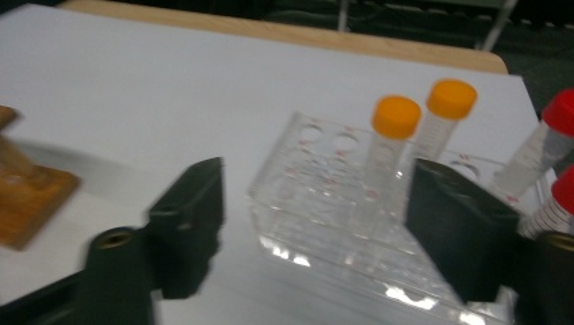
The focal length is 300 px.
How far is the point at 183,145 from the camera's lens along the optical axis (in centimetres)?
29.2

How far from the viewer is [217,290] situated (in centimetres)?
19.9

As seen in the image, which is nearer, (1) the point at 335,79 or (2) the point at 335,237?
(2) the point at 335,237

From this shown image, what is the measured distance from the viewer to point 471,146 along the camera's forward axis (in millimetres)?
280

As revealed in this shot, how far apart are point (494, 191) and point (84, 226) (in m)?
0.290

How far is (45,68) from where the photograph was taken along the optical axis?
39.3 centimetres

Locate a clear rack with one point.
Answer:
[318,197]

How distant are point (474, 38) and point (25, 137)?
2007 millimetres

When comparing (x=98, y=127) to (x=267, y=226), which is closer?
(x=267, y=226)

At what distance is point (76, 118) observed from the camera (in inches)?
12.71

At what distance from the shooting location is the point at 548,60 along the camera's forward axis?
1497 millimetres

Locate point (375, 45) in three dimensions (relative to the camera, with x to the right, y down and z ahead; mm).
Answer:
(137, -180, 452)

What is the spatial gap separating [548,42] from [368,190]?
212.5 centimetres

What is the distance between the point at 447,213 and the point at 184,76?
1.190 ft

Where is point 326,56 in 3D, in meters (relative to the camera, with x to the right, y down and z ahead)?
(0.055, -0.144, 0.399)

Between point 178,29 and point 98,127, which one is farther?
point 178,29

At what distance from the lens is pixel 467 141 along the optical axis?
28.6cm

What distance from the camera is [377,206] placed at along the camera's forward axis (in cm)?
16.2
